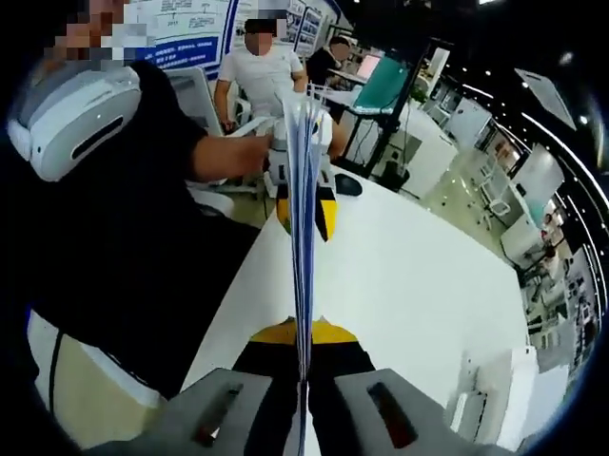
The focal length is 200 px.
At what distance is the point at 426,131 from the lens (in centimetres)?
143.5

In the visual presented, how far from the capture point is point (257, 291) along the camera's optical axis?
32.3 centimetres

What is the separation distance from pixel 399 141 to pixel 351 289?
1.98m

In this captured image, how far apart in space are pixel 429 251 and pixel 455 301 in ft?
0.54

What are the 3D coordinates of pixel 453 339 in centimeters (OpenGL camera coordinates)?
(36.2, -26.3, -32.8)

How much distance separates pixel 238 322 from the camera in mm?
283

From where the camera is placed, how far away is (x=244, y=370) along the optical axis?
6.1cm

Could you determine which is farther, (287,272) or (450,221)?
(450,221)

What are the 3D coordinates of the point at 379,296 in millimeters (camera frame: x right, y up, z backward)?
(151, -132, -366)

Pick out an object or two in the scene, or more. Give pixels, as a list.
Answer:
- papers (303, 218)

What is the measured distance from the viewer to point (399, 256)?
43.9 cm

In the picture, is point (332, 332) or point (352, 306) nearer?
point (332, 332)

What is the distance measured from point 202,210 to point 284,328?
0.52 meters

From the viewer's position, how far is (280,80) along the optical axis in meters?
0.99

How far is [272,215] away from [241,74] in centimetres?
106.6

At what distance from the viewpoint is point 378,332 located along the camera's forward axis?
320mm

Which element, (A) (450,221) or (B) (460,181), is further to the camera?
(B) (460,181)

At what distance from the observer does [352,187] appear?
51.9 cm
